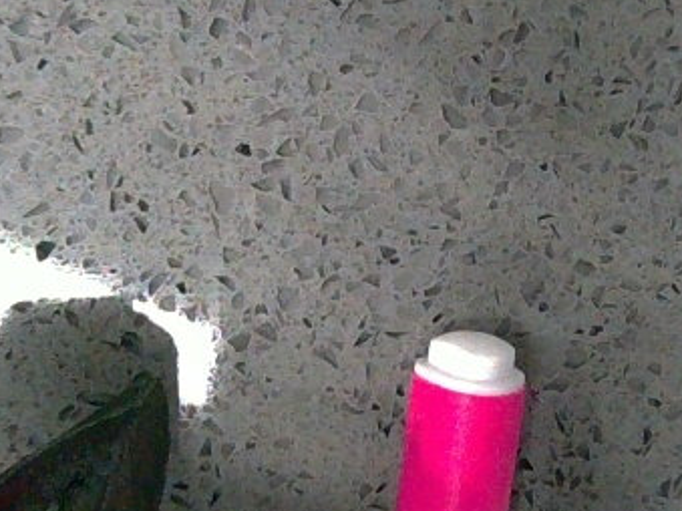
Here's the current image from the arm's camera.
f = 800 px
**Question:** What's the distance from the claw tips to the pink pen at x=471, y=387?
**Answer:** 0.006 m

